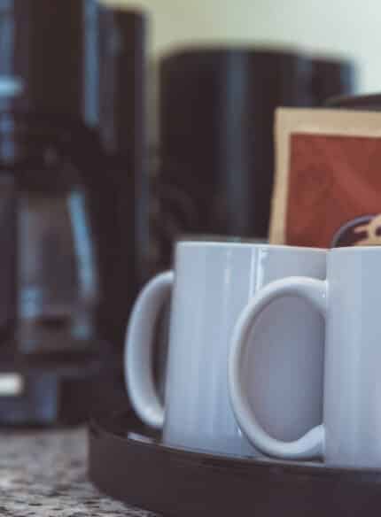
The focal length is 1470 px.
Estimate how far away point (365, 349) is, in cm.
62.9
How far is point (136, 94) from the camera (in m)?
1.094
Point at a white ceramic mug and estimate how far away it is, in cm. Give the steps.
Position in the image: (208, 342)
Edges: (189, 446), (263, 244)
Apparent size = √((263 - 189)² + (446 - 244)²) = 215 px
Physical size ≈ 9.9 cm
Depth = focal length · physical size / apparent size = 1470 · 9.9 / 215 = 67.7 cm
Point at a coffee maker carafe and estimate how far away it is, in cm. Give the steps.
Position in the image: (53, 249)
Edges: (48, 135), (58, 351)
Apparent size = √((58 - 48)² + (351 - 135)²) = 216 px
Physical size ≈ 14.9 cm
Depth = focal length · physical size / apparent size = 1470 · 14.9 / 216 = 101.4 cm
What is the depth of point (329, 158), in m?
0.732
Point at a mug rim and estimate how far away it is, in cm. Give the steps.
Position in the image: (244, 243)
Edges: (175, 242), (326, 249)
Apparent size = √((326 - 175)² + (249 - 242)²) = 151 px
Physical size ≈ 7.1 cm
Depth = focal length · physical size / apparent size = 1470 · 7.1 / 151 = 69.1 cm
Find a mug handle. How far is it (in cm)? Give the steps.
Position in the image: (237, 358)
Edges: (269, 454), (276, 281)
Apparent size = √((276 - 269)² + (454 - 281)²) = 173 px
Physical size ≈ 7.7 cm
Depth = focal length · physical size / apparent size = 1470 · 7.7 / 173 = 65.4 cm
